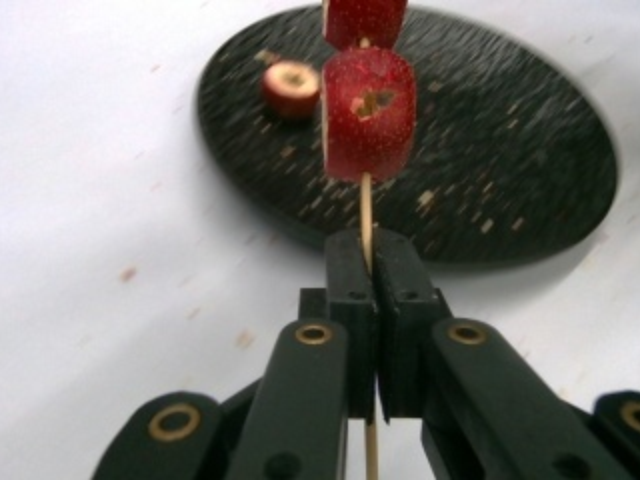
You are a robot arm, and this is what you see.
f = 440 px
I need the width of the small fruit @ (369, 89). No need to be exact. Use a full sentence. The width of the small fruit @ (369, 89) is 2 cm.
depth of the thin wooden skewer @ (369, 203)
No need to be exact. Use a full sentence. The distance between the lens and the thin wooden skewer @ (369, 203) is 10 cm.
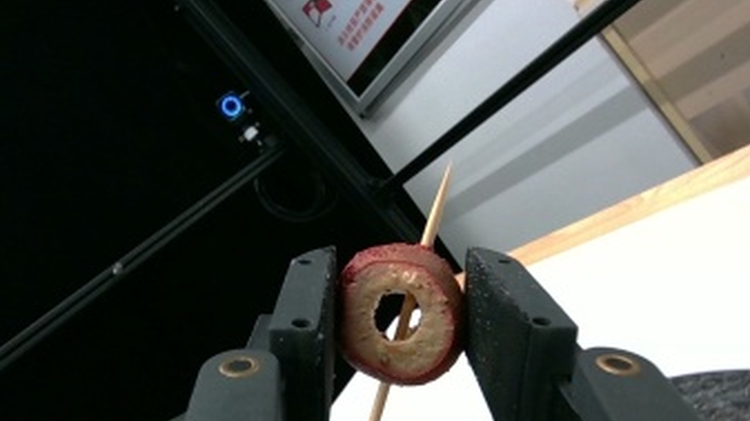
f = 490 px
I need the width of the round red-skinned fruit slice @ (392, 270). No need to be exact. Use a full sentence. The width of the round red-skinned fruit slice @ (392, 270) is 3 cm.
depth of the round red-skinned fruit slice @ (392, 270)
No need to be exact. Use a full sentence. The distance between the lens and the round red-skinned fruit slice @ (392, 270) is 11 cm.
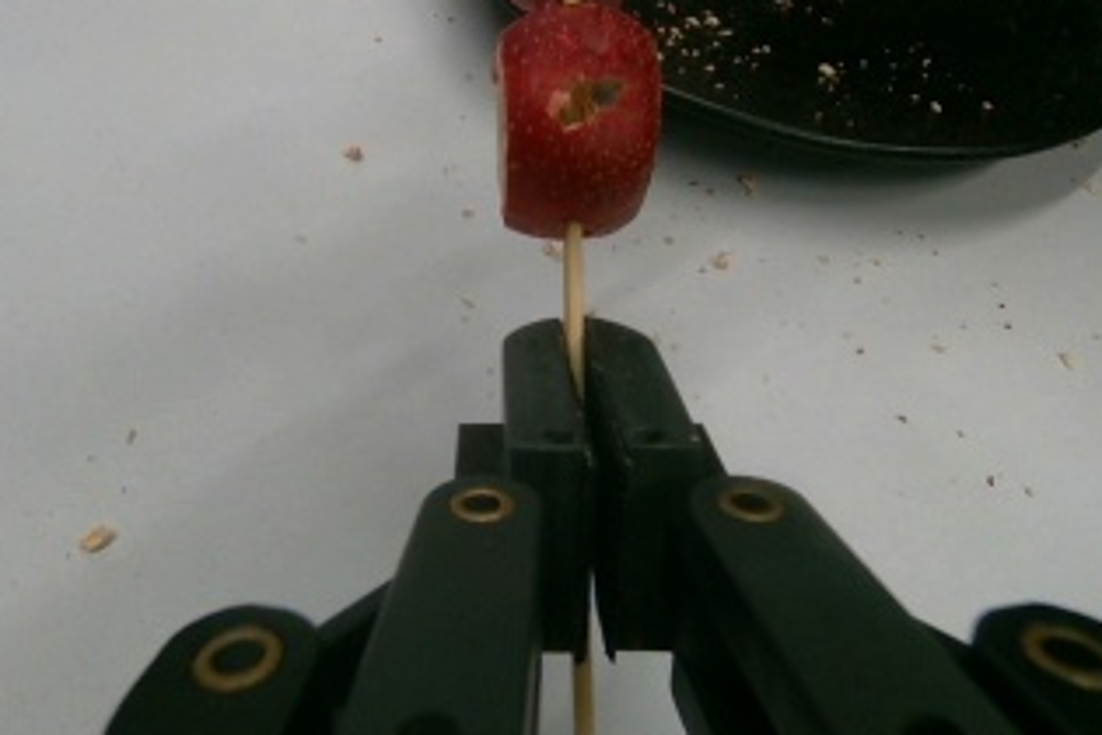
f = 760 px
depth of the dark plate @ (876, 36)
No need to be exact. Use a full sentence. The distance between the lens and the dark plate @ (876, 36) is 22 cm.
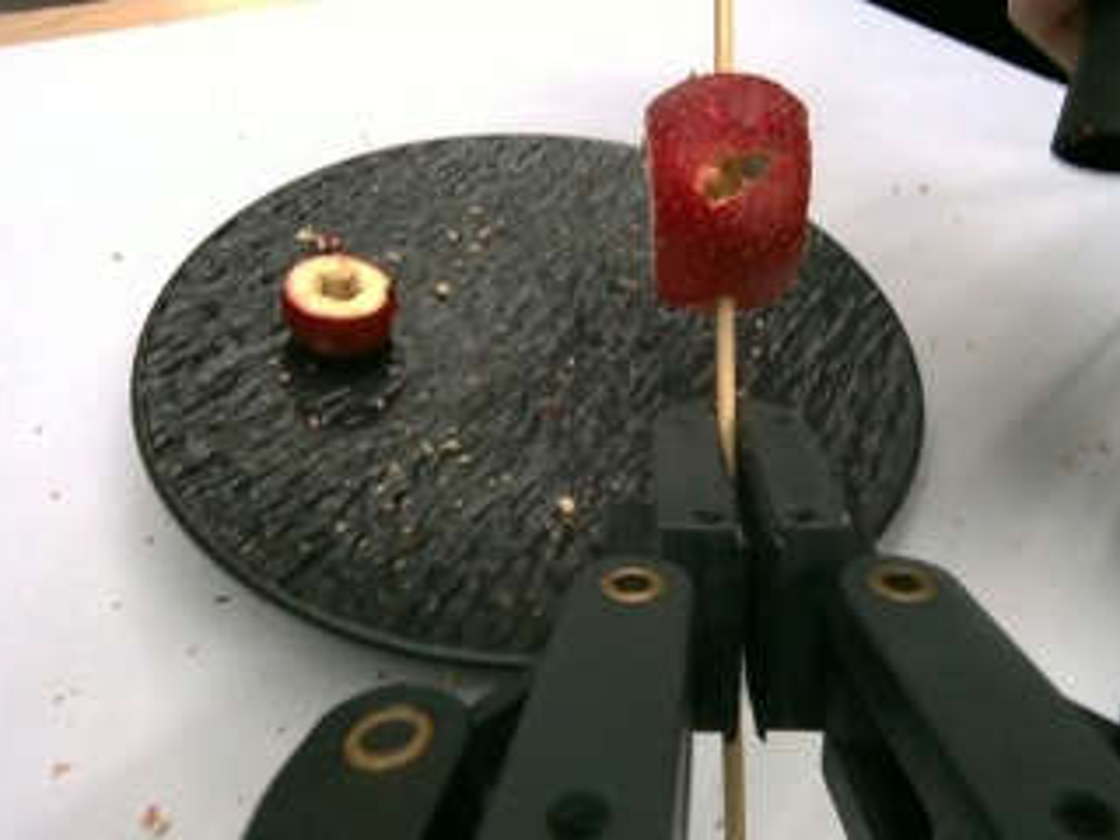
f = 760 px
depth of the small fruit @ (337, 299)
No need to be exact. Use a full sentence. The distance between the lens and the small fruit @ (337, 299) is 21 cm.
